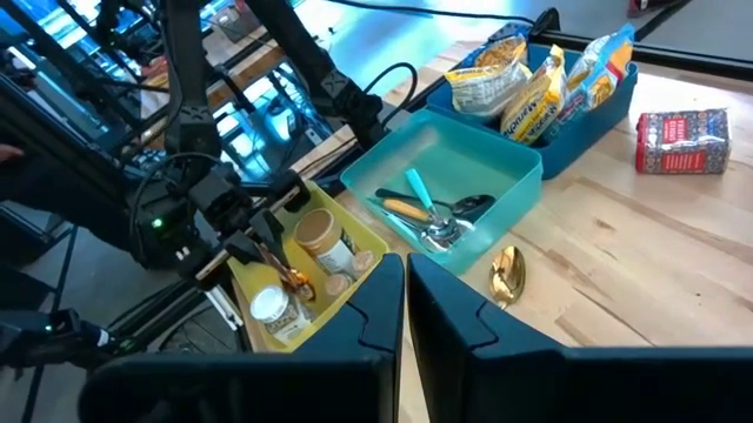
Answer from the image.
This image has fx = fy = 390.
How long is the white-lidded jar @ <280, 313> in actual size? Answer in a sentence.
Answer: Tip to tip, the white-lidded jar @ <280, 313> measures about 6.8 cm.
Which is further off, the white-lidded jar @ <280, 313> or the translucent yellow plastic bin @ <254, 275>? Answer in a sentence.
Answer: Looking at the white-lidded jar @ <280, 313> and the translucent yellow plastic bin @ <254, 275>, the one further back is the translucent yellow plastic bin.
